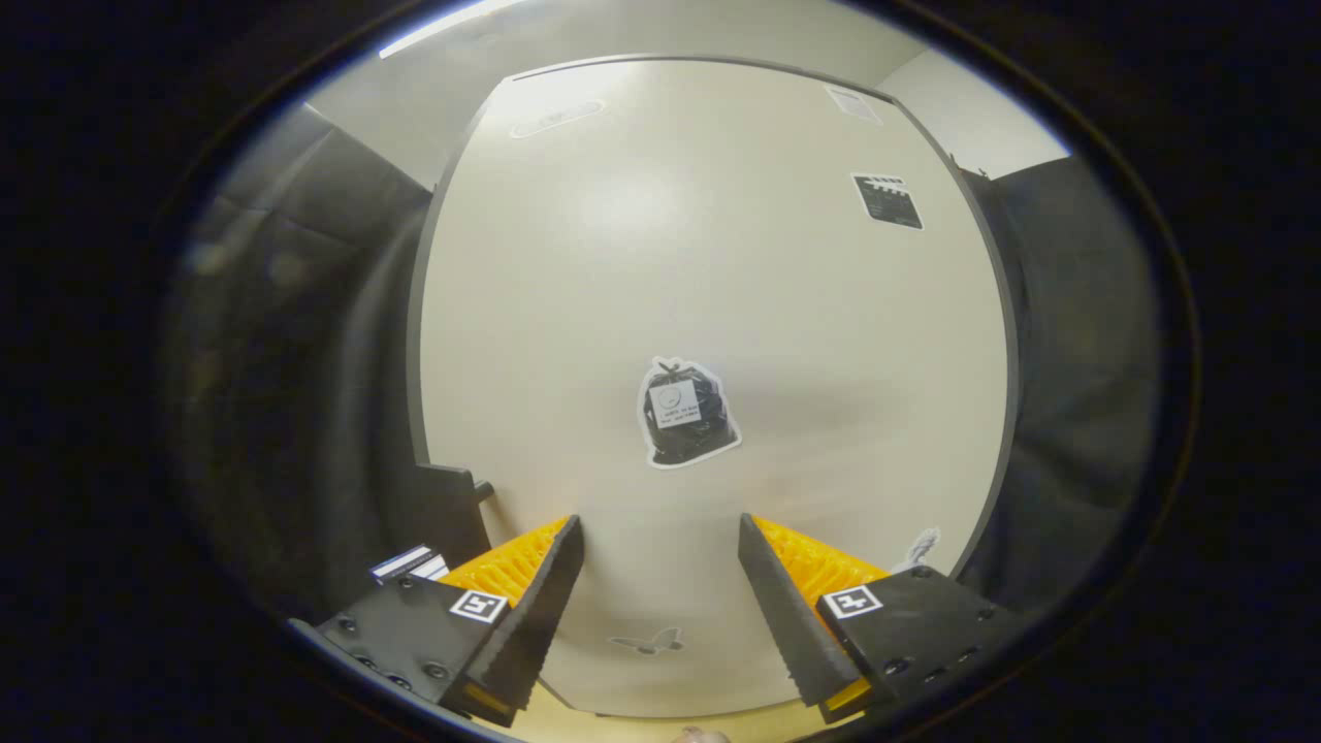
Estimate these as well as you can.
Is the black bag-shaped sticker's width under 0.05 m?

yes

